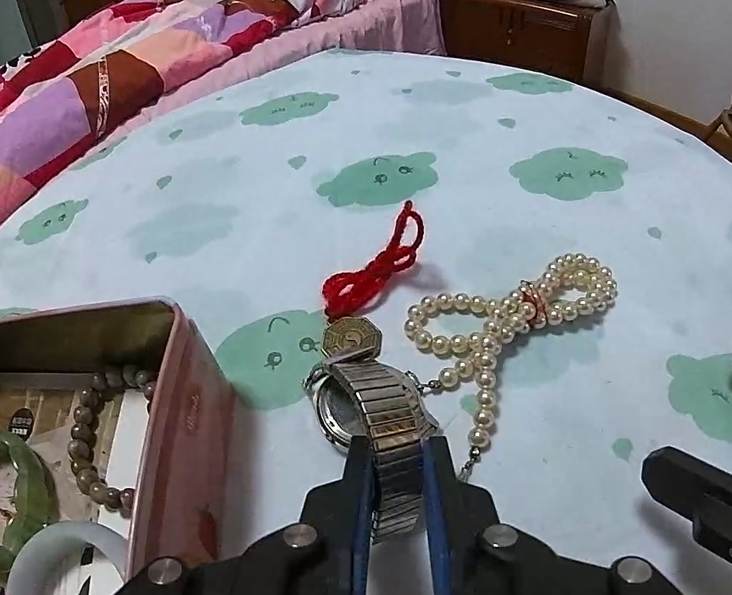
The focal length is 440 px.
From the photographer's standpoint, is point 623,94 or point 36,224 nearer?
point 36,224

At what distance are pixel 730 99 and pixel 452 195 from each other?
70.35 inches

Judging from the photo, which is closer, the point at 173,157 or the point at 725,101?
the point at 173,157

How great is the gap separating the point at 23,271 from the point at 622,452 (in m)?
0.34

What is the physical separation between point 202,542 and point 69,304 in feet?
0.54

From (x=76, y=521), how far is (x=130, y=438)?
0.135 feet

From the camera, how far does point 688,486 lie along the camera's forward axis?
0.272 ft

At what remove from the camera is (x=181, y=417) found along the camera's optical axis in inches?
4.56

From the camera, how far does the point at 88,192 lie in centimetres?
27.0

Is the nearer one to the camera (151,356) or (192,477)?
(192,477)

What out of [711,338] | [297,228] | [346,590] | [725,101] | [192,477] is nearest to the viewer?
[346,590]

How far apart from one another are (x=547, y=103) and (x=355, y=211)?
0.17 meters

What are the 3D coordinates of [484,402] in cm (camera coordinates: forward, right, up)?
(14.2, 4.0, -3.5)

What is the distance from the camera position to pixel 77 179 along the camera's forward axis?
287mm

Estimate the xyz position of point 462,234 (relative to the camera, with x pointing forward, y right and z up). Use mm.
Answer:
(201, 45, 30)

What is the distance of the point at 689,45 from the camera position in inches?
44.10

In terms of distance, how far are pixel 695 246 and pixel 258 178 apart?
0.24m

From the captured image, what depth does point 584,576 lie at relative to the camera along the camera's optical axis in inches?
2.44

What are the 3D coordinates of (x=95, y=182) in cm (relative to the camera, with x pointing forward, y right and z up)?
(27.8, -20.2, 8.9)

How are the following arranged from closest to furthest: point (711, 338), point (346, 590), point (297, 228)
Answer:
1. point (346, 590)
2. point (711, 338)
3. point (297, 228)

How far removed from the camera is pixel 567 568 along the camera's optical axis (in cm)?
6.5

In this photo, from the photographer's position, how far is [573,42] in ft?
3.67

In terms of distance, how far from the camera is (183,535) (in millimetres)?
101
